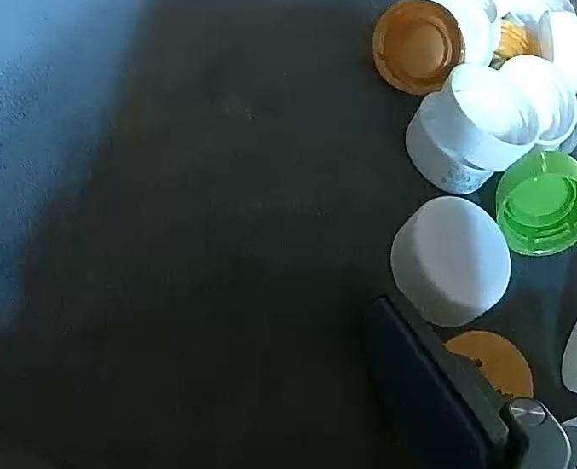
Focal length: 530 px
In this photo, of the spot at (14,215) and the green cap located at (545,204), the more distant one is the green cap located at (545,204).
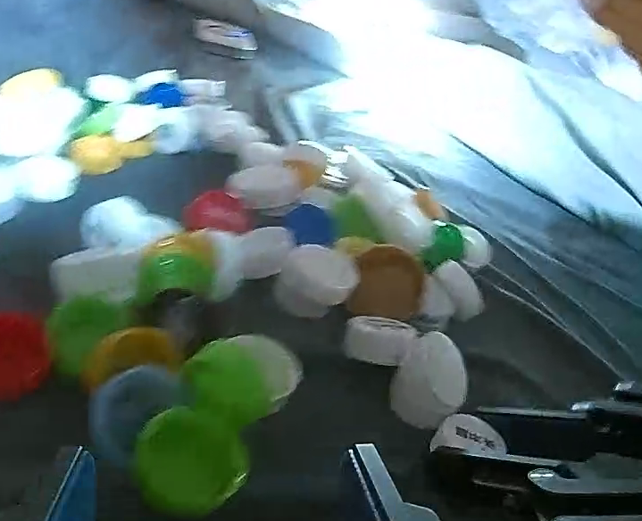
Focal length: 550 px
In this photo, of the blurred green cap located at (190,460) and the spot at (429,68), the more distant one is the spot at (429,68).
